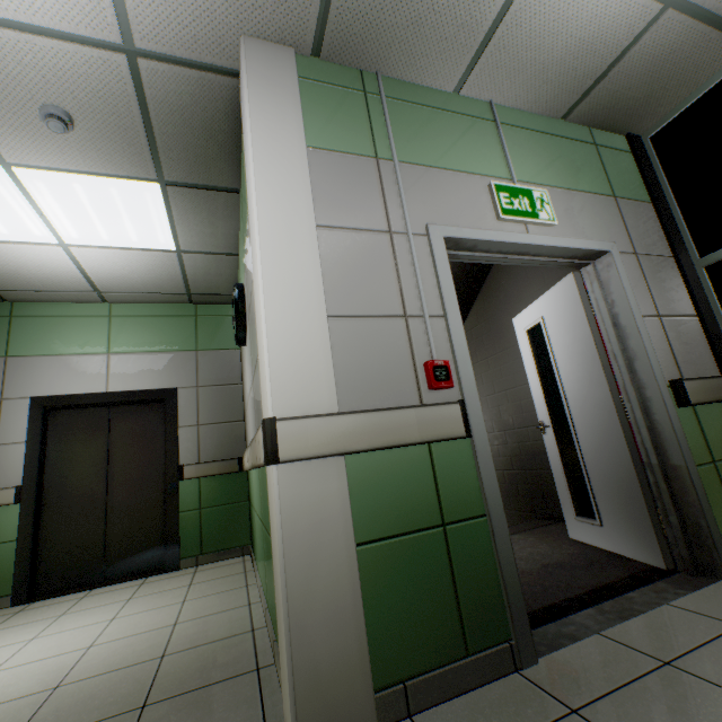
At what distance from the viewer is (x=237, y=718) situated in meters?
1.47

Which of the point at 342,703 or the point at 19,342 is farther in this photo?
the point at 19,342

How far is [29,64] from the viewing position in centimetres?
201

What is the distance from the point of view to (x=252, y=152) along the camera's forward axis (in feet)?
5.94

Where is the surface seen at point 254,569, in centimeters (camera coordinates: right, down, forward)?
(-104, 203, 352)

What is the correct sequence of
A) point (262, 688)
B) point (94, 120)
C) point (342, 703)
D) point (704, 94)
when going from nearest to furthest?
point (342, 703), point (262, 688), point (94, 120), point (704, 94)

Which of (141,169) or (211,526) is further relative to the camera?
(211,526)

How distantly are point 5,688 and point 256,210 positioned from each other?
2919 millimetres

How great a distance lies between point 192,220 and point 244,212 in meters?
0.90

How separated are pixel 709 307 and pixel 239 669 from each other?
3909 mm

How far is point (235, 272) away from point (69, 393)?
7.87 feet

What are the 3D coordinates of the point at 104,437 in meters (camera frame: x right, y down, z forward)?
(-3.07, 0.91, 4.32)

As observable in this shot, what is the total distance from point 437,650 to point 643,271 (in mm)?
2808

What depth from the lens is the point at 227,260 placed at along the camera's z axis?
4094 mm

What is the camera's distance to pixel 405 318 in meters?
1.86

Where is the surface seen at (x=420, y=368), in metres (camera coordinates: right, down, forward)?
(0.30, 0.04, 1.80)

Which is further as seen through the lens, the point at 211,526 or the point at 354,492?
the point at 211,526

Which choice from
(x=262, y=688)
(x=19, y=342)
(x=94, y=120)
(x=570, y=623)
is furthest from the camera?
(x=19, y=342)

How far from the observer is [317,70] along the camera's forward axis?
7.09 ft

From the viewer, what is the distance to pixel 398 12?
2014 mm

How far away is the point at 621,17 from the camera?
7.20 ft

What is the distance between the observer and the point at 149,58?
81.4 inches

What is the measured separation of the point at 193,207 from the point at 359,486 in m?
2.95
